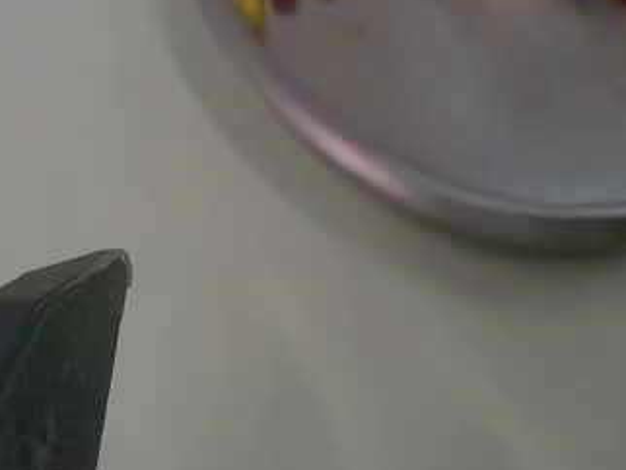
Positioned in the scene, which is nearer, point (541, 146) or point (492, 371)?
point (492, 371)

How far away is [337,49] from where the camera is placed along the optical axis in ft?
0.638

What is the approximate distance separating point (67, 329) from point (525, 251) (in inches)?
4.29

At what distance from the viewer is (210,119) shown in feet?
0.622

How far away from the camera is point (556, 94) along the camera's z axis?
0.605 feet

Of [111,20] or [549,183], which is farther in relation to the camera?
[111,20]

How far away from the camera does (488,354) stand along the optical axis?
15.2 centimetres

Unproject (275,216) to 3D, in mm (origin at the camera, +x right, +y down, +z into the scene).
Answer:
(-8, -4, 173)

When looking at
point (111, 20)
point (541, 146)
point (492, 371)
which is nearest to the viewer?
point (492, 371)

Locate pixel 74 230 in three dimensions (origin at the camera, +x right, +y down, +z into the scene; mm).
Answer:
(-55, -1, 177)

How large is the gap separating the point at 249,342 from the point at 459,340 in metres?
0.043

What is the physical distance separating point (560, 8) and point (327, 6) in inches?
2.44

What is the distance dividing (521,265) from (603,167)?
0.032 m

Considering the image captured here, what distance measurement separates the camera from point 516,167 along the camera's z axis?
0.172m

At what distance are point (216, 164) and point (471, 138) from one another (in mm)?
61

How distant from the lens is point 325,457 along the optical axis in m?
0.147

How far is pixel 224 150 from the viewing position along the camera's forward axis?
18.4 centimetres

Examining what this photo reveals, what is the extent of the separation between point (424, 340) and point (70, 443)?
89mm

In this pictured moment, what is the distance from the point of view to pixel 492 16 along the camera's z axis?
0.199 metres

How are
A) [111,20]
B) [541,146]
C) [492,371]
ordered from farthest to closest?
[111,20] → [541,146] → [492,371]

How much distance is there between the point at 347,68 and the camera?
0.627 ft

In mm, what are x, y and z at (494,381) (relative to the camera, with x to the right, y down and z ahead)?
(36, 29, 150)

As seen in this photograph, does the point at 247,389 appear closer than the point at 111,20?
Yes
